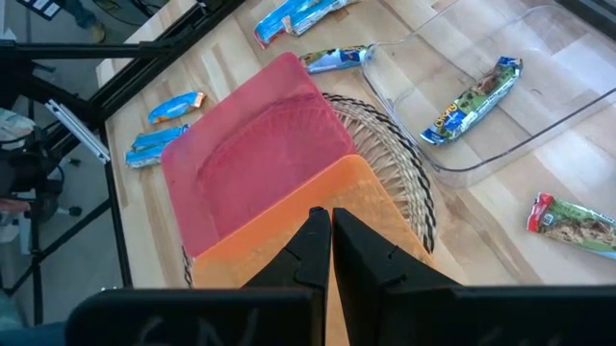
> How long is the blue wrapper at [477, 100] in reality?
13.1cm
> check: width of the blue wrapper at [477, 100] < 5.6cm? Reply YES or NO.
YES
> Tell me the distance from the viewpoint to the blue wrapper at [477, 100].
35.0cm
